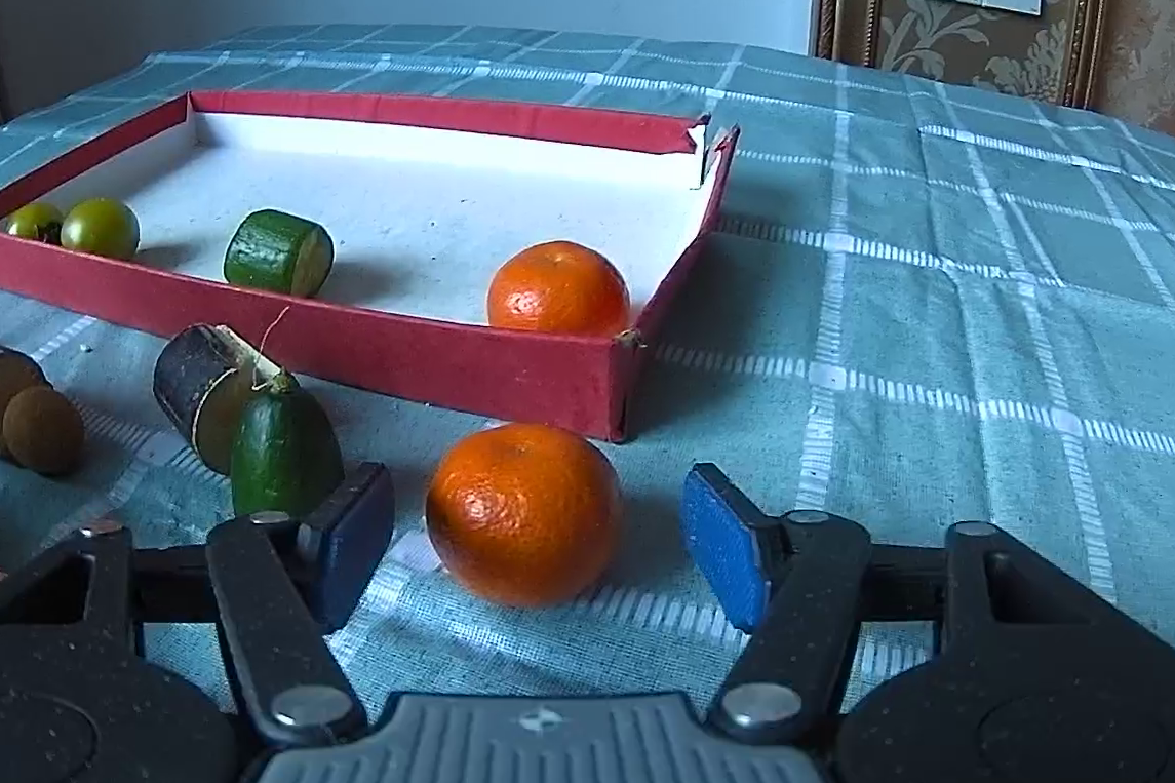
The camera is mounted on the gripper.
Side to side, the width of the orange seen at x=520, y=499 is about 4.0 cm.
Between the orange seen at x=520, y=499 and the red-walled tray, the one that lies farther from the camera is the red-walled tray.
